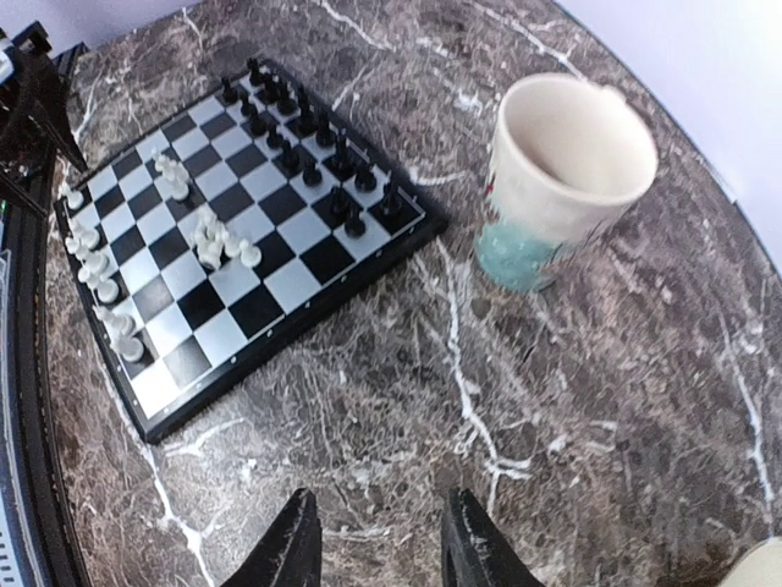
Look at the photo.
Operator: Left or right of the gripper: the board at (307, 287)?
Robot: Left
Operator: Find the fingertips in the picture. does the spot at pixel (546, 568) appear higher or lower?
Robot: Lower
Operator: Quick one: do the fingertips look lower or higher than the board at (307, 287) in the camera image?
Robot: Lower
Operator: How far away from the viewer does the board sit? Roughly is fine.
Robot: 30 centimeters
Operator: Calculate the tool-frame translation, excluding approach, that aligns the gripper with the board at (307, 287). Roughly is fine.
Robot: Left by 5 centimeters; down by 4 centimeters
